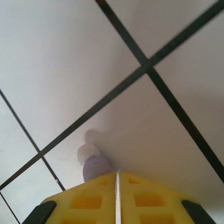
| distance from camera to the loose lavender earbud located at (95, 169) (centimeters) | 9.3 |
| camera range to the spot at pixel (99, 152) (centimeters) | 10.2 |
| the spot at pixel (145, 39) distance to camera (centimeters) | 7.3 |
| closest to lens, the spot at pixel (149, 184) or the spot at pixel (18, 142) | spot at pixel (149, 184) |
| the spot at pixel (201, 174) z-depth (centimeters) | 7.7 |
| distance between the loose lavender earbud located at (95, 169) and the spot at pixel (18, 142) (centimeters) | 8.2 |
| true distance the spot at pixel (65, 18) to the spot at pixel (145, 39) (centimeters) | 4.3 |
